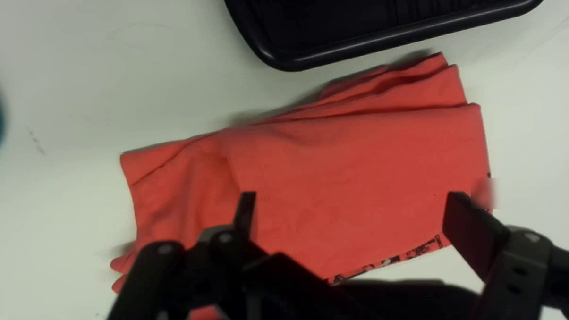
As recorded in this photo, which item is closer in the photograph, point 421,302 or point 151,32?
point 421,302

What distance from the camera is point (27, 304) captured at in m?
0.32

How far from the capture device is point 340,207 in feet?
0.98

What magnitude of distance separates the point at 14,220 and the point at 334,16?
323 mm

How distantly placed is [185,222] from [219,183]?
0.04 m

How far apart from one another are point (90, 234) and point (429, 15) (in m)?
0.34

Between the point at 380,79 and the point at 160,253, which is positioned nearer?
the point at 160,253

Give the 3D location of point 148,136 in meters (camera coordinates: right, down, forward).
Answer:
(-0.115, -0.020, 0.293)

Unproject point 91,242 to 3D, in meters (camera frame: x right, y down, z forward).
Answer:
(-0.174, 0.075, 0.311)

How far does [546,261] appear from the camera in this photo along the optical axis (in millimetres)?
101

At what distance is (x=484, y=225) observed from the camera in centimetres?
12.8

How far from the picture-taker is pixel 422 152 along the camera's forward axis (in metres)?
0.29

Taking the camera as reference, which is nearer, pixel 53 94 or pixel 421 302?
pixel 421 302

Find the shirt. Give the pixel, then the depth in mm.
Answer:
[355, 160], 283 mm

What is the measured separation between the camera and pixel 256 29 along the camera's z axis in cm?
25.7

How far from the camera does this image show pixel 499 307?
7.7 cm

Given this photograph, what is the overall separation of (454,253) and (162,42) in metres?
0.33

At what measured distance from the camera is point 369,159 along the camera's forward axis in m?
0.28
